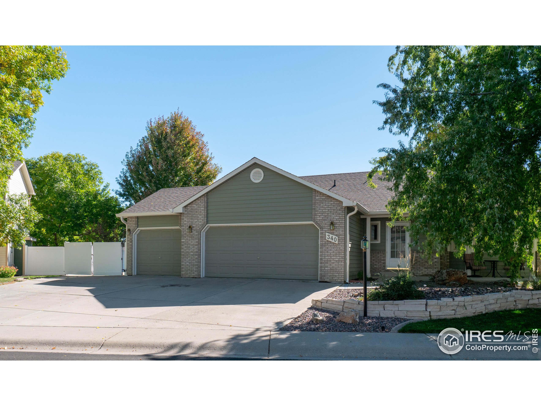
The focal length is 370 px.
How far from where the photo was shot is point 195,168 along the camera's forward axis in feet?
105

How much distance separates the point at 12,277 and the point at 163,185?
1447cm

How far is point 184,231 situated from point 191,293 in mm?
4920

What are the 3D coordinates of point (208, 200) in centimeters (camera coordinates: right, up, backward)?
(-261, 11, -1552)

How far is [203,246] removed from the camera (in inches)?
611

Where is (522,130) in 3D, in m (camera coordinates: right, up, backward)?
(5.64, 1.61, -8.27)

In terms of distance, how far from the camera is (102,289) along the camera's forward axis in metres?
12.5

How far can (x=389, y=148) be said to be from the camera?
403 inches

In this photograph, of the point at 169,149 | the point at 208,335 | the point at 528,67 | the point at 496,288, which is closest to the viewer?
the point at 208,335

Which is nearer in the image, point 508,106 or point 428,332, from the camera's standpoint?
point 428,332

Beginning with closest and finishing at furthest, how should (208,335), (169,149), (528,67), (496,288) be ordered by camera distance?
1. (208,335)
2. (528,67)
3. (496,288)
4. (169,149)

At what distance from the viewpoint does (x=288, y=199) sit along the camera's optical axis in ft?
46.6

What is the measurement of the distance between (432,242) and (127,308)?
25.7ft

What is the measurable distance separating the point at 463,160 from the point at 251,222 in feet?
27.1

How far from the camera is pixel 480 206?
7.80m

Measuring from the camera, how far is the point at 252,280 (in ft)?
45.0

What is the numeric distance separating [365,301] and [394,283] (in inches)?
48.7

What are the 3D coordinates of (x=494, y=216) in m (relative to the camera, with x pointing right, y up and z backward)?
(4.54, -0.26, -7.50)

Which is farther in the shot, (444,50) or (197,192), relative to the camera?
(197,192)

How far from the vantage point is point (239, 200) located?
14.9 metres

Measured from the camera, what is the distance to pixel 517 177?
26.7ft

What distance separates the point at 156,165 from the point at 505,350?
28.2 meters

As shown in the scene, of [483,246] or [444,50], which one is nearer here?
[483,246]
